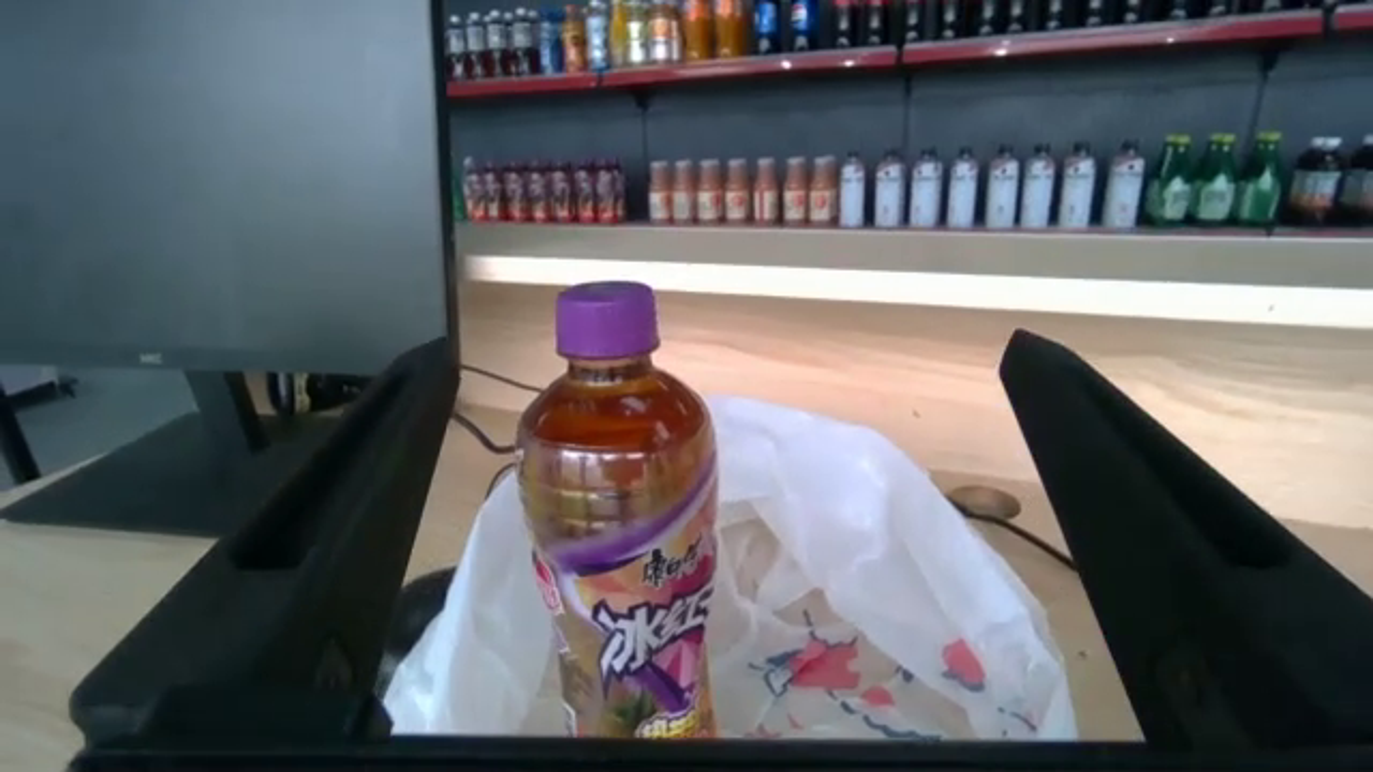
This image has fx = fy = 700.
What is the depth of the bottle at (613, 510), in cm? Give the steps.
Physical size: about 6.1 cm
Edge pixels: (525, 512), (716, 509)
Size in pixels = sqrt((716 - 525)^2 + (512 - 509)^2) = 191 px
Distance = focal length * physical size / size in pixels = 700 * 6.1 / 191 = 22.4 cm
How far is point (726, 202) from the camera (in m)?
1.859
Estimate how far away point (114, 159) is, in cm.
52.3
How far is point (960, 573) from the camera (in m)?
0.345
